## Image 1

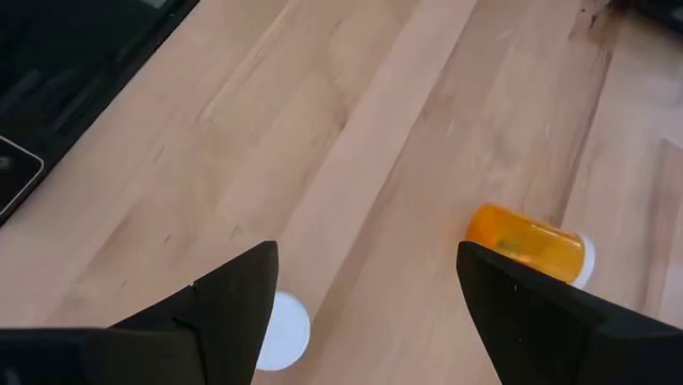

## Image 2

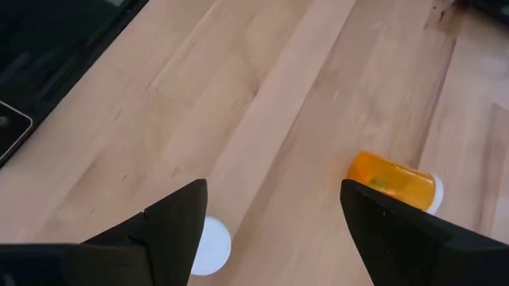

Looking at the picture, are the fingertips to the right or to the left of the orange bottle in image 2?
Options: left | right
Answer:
left
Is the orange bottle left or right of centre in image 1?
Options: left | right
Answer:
right
